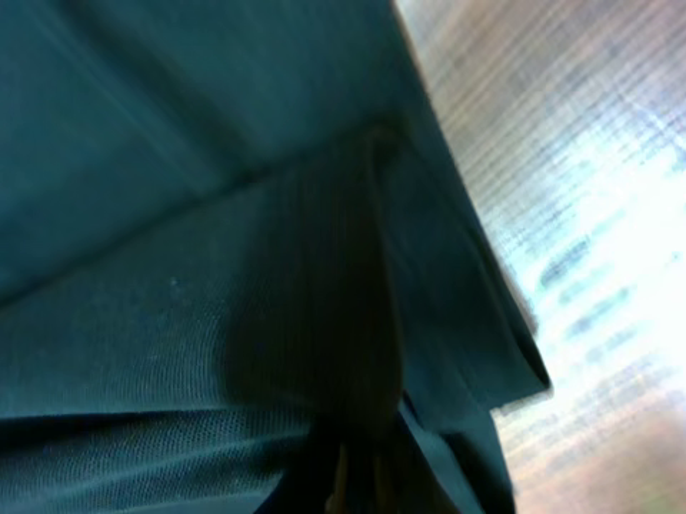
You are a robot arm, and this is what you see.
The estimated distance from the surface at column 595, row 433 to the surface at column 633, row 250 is three inches.
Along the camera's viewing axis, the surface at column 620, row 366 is five inches out.
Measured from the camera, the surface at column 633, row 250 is five inches away.
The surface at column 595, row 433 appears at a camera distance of six inches.
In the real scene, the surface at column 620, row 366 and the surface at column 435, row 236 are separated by three inches, point to point.
